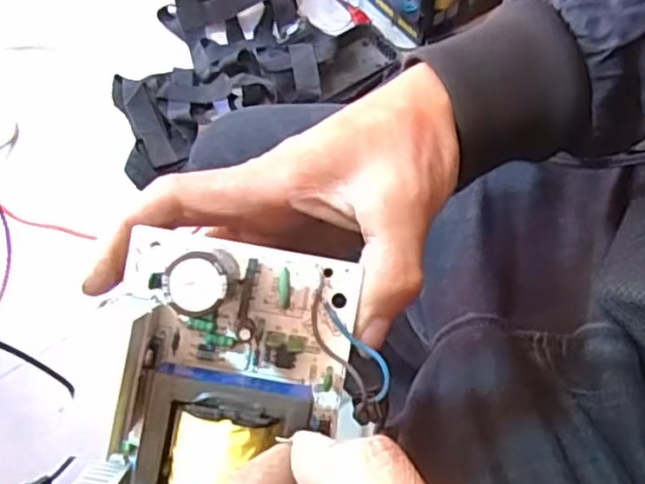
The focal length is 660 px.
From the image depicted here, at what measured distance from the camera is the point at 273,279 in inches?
10.01

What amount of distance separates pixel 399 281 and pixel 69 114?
882 millimetres

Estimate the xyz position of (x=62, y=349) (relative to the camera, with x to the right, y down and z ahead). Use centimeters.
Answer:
(-34.4, 14.2, 87.7)

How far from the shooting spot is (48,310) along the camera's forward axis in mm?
883

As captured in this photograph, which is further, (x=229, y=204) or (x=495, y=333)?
(x=495, y=333)

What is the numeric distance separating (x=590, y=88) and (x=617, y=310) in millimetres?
109

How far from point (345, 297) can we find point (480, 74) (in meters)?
0.124

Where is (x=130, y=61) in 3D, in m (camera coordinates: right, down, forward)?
(-0.305, -0.286, 1.029)

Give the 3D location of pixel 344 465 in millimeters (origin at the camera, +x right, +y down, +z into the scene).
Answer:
(6, 58, 175)

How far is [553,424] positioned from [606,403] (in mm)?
27

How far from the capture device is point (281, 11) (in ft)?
3.533

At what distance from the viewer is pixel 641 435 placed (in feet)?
1.019

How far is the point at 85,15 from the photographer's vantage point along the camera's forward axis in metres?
1.075

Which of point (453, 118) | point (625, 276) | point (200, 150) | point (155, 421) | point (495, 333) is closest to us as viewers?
point (155, 421)

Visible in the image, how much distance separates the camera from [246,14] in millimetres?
1056

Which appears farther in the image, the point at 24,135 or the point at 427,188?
the point at 24,135

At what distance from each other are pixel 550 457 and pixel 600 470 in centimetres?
2.3

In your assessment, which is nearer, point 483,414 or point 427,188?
point 427,188

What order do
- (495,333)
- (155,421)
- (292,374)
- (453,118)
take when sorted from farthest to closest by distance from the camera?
(495,333) > (453,118) > (292,374) > (155,421)

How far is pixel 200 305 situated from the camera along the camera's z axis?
218 mm

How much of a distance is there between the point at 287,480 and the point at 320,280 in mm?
82

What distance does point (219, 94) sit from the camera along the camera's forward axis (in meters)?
0.980

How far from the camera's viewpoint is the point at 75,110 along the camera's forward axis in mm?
998
